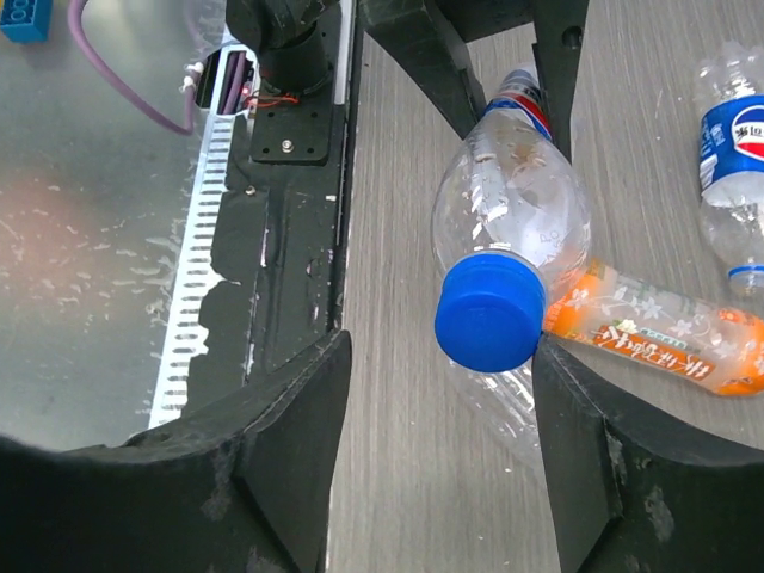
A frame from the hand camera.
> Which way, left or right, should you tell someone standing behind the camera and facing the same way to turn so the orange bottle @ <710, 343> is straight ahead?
right
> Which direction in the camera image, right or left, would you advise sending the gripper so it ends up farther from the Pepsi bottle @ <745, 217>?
left
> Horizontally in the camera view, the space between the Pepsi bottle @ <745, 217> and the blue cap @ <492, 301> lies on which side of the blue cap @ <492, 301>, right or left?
right
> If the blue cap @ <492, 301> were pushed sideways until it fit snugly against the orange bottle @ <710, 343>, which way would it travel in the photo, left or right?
right
